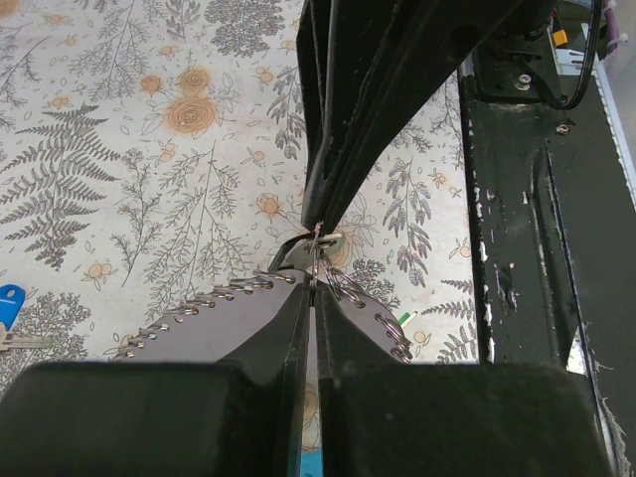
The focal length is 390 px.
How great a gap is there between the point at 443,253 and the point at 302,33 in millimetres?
183

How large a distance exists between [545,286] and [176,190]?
0.279 metres

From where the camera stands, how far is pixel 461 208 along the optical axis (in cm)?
29.2

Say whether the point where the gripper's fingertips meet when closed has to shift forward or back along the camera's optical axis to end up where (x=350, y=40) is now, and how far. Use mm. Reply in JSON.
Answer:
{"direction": "back", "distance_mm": 49}

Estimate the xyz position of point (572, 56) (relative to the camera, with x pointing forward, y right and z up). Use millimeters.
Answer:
(359, 237, 176)

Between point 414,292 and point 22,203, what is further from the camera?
point 22,203

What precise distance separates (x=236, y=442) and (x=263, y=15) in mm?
432

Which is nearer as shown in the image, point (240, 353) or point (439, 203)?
point (240, 353)

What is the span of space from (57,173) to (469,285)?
0.330m

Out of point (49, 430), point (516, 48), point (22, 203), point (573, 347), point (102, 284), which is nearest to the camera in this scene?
point (49, 430)

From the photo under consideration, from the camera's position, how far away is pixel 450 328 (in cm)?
25.5

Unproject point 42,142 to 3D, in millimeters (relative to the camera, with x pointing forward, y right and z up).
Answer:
(322, -234, 85)

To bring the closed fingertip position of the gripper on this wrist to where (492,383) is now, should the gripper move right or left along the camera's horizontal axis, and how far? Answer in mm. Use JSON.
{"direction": "right", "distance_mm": 19}

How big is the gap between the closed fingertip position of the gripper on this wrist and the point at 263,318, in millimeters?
25

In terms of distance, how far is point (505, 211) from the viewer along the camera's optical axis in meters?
0.290

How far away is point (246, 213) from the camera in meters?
0.292

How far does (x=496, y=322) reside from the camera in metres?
0.255

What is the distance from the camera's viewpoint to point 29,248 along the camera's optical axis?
281 mm

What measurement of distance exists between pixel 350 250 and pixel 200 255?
0.354 feet

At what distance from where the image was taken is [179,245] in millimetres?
281

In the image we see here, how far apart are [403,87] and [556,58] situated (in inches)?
13.51

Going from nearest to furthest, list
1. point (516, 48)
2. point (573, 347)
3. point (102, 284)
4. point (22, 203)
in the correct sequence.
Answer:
1. point (573, 347)
2. point (102, 284)
3. point (22, 203)
4. point (516, 48)

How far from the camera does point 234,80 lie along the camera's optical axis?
35.0cm

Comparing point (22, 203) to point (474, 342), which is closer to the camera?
point (474, 342)

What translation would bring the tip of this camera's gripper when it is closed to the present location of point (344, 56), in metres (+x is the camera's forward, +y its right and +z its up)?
(-0.046, 0.010, 0.069)

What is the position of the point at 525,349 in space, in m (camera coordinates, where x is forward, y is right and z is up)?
(0.248, 0.133, -0.068)

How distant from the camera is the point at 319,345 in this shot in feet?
0.294
